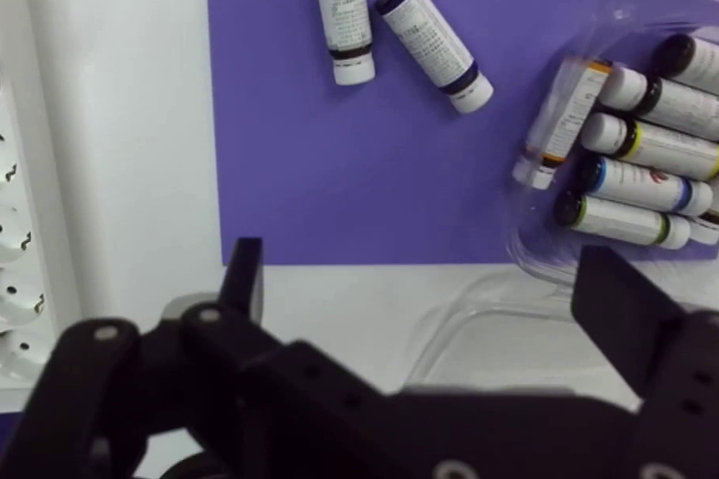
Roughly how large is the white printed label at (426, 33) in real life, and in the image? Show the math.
Physical size: about 4.9 cm
Edge pixels: (402, 2), (459, 77)
Apparent size = sqrt((459 - 402)^2 + (77 - 2)^2) = 94 px
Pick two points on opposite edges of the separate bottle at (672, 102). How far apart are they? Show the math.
Physical size: about 2.3 cm
Edge pixels: (665, 125), (678, 84)
Apparent size = sqrt((678 - 665)^2 + (125 - 84)^2) = 43 px
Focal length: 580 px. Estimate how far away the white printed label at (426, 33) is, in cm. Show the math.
Depth = focal length * physical size / apparent size = 580 * 4.9 / 94 = 30.2 cm
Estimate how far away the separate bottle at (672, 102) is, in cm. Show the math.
Depth = focal length * physical size / apparent size = 580 * 2.3 / 43 = 31.0 cm
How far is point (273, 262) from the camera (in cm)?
37.7
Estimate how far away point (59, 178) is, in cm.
34.6
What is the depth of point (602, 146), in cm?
33.3
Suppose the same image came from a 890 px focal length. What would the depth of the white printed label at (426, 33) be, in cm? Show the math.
Depth = focal length * physical size / apparent size = 890 * 4.9 / 94 = 46.4 cm
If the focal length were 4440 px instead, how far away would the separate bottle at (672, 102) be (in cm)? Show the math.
Depth = focal length * physical size / apparent size = 4440 * 2.3 / 43 = 237.5 cm
